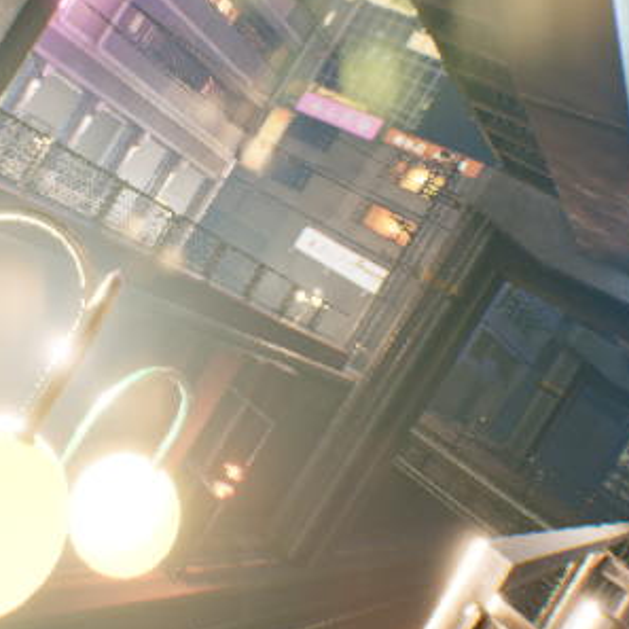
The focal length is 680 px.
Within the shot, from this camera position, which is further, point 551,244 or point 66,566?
point 551,244

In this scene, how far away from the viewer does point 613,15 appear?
31.3ft

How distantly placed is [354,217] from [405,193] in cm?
331

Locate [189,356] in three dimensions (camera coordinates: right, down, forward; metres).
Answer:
(-3.20, 1.00, 17.12)

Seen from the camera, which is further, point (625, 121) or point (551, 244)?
point (551, 244)

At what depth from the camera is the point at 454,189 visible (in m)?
38.1

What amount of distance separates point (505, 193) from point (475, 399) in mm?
25536

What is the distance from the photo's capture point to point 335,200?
134ft

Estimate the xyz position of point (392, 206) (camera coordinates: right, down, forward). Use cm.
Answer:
(420, -630, 3927)

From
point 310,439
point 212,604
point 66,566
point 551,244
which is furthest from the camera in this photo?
point 310,439

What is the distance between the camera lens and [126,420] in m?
16.9

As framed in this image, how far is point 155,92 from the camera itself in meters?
26.0

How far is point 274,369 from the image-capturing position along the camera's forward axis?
2140 centimetres

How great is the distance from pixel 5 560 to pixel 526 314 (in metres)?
49.9

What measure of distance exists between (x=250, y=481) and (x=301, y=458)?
304 cm

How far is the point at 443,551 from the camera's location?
41801 millimetres

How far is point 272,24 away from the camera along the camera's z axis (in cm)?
2916

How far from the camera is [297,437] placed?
87.8ft

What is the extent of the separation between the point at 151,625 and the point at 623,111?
15.8 metres

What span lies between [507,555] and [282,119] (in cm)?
3099

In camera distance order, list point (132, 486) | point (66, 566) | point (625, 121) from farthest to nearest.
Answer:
point (66, 566) > point (625, 121) > point (132, 486)

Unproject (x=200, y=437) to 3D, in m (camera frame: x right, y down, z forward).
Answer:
(-3.38, 3.38, 19.92)
